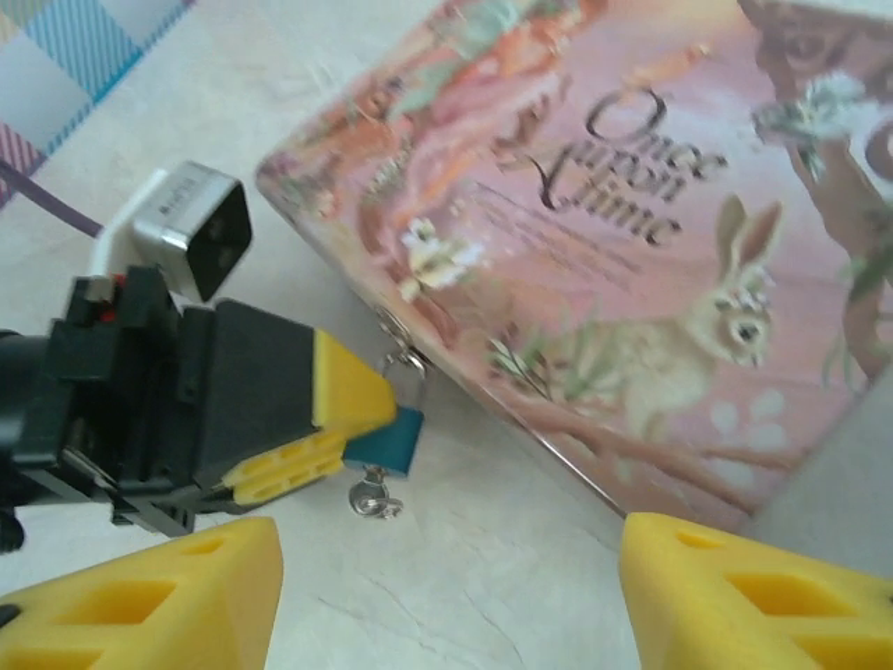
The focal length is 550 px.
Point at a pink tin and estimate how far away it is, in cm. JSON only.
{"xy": [600, 278], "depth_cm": 16.6}
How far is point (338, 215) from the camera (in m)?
0.225
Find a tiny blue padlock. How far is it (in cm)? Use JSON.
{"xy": [387, 444], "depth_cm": 21.1}
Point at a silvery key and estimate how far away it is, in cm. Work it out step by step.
Position in the image: (374, 494)
Opposite edges: (358, 481), (394, 517)
Apparent span = sqrt((394 - 358)**2 + (517 - 481)**2) = 51 px
Physical span ~ 2.4 cm
Depth = focal length * physical span / apparent span = 550 * 2.4 / 51 = 25.9 cm
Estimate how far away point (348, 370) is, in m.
0.189
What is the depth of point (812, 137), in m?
0.164
